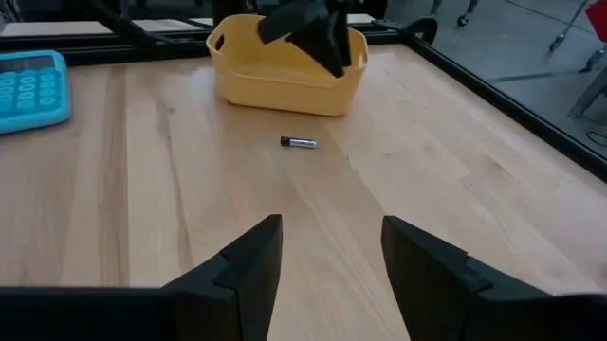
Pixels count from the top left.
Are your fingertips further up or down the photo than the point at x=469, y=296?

up

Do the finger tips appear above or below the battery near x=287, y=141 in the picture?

below

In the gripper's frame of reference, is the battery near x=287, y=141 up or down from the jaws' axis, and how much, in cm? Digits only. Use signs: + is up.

-4

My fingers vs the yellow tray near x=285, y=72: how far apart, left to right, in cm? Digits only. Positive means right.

-4

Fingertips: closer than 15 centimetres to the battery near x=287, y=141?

no

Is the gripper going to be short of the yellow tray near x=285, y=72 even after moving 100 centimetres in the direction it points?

no

